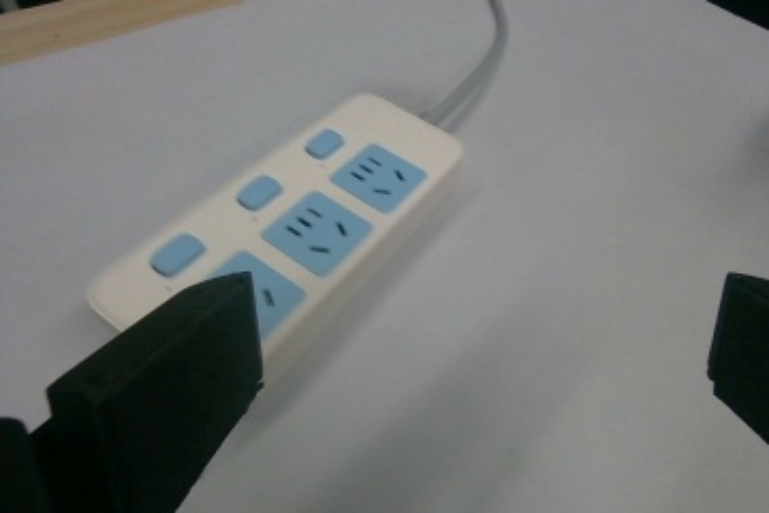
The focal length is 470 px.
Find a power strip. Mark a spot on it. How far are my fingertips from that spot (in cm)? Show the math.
Where the fingertips would meet: pixel (481, 287), depth ≈ 11.4 cm
Power strip: pixel (300, 225), depth ≈ 19.4 cm
Forward = object depth - fingertip depth = 19.4 - 11.4 = 8.0 cm
Right of the fingertips ≈ -6.9 cm
Down from the fingertips ≈ -2.1 cm
Distance = sqrt(forward^2 + right^2 + down^2) = sqrt(8.0^2 + (-6.9)^2 + (-2.1)^2) = 10.8 cm
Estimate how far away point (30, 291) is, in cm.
19.1
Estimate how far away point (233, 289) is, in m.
0.078
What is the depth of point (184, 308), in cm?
7.2
